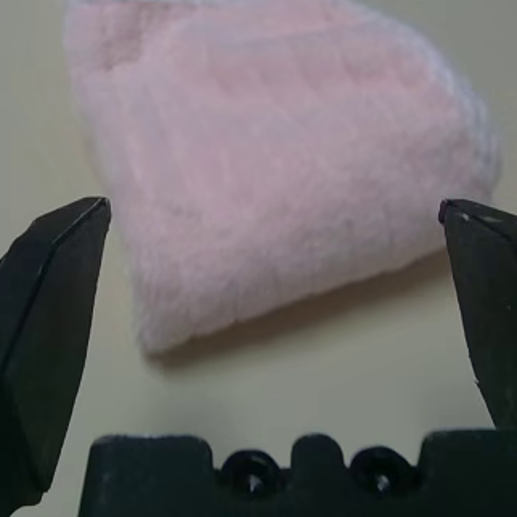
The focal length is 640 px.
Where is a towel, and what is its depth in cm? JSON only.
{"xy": [284, 135], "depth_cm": 19.0}
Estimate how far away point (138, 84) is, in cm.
21.7
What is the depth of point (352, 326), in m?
0.191
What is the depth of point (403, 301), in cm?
19.9
